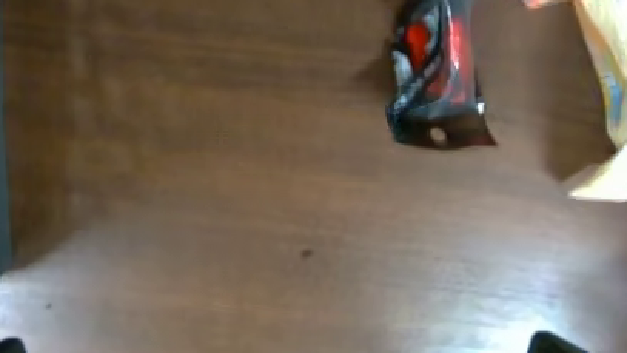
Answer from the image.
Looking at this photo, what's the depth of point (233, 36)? Its depth is about 33.5 cm.
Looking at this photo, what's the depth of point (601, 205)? Its depth is about 38.2 cm.
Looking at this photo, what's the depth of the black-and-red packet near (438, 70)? Its depth is about 31.5 cm.
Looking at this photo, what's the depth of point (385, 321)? Its depth is about 39.4 cm.
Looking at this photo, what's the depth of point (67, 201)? Its depth is about 35.5 cm.
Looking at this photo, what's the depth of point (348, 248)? Its depth is about 37.8 cm.
